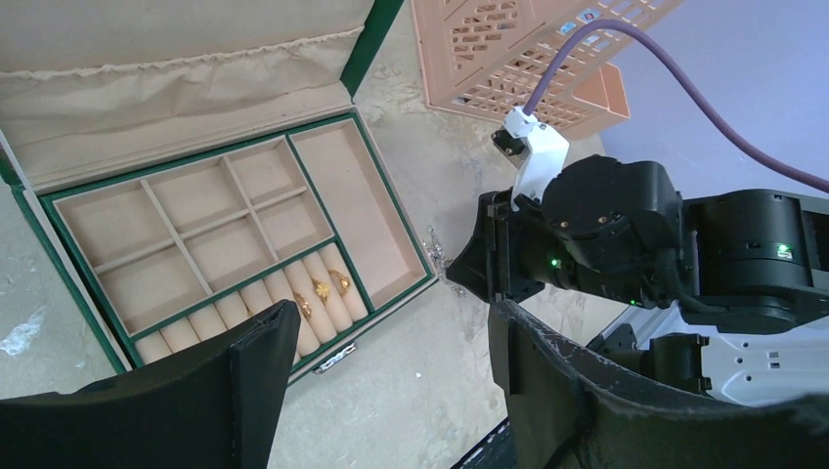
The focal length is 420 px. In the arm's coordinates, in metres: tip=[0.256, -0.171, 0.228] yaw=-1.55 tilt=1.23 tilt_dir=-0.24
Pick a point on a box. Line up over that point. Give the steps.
Box: pixel (196, 176)
Where the gripper would land: (237, 343)
Offset right in the picture ≈ -0.053 m
Offset up in the picture ≈ 0.103 m
Picture right, in the arm's axes = (cos(yaw), sin(yaw)) = (cos(-1.55), sin(-1.55)) = (0.021, -1.000)
Picture up, in the arm's axes = (-sin(yaw), cos(yaw)) = (1.000, 0.021)
Move = offset right · picture right + offset up · picture up = -0.053 · (0.021, -1.000) + 0.103 · (1.000, 0.021) = (0.102, 0.055) m
Target = tip + move = (0.256, -0.171) + (0.102, 0.055) = (0.358, -0.116) m
Length of the move = √(0.102² + 0.055²) = 0.116 m
Lined up before moving (within 0.02 m)? 0.116 ≥ 0.02, so no
